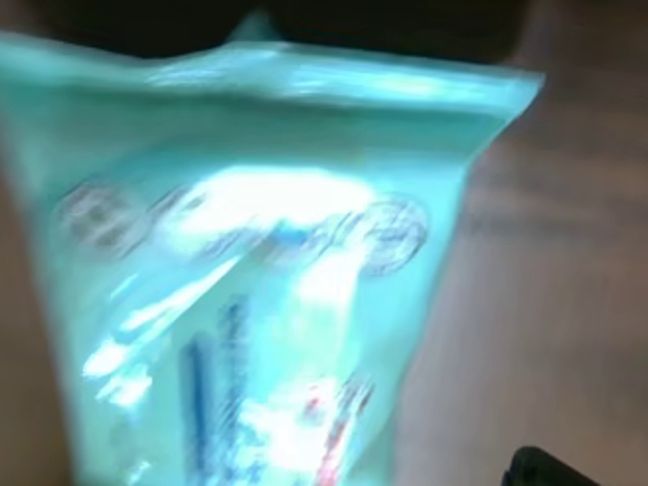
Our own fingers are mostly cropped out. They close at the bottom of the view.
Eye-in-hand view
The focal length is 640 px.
- Do the fingers need to come up or go down in the wrist cam's view to aim at the pale green packet?
= up
- If we only count the gripper's forward direction, how far is the pale green packet from the fingertips? Use millimetres. Leave out the unit.
= 24
